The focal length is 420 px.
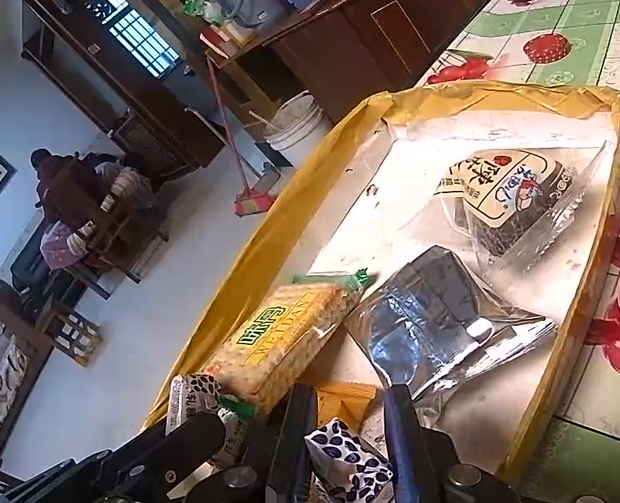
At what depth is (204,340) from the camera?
24.8cm

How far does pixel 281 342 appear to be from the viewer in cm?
20.3

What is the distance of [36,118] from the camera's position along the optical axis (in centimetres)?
384.4

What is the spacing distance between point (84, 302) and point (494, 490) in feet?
14.27

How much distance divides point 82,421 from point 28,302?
213.3 cm

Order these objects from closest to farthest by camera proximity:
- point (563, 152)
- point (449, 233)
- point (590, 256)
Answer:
1. point (590, 256)
2. point (563, 152)
3. point (449, 233)

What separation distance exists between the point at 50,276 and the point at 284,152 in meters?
3.10

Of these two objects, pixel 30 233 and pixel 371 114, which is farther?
pixel 30 233

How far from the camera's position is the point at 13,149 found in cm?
373.9

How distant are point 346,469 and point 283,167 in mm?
2500

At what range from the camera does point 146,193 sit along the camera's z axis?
126.41 inches

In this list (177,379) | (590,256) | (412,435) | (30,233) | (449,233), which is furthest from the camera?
(30,233)

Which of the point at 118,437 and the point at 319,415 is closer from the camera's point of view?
the point at 319,415

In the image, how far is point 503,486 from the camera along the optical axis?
0.220 feet

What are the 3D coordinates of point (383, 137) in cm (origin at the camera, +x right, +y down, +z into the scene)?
(5.3, -8.5, 30.2)

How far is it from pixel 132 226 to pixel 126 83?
4.175 feet

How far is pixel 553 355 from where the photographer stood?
113 mm

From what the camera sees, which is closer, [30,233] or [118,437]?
[118,437]

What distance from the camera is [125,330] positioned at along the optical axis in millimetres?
2617

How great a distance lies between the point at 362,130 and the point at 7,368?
15.156 feet

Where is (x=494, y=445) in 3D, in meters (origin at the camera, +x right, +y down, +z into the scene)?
(0.070, 0.073, 0.137)

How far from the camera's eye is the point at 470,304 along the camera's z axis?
0.16 metres

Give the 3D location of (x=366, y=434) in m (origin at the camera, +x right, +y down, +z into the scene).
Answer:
(0.025, 0.083, 0.177)
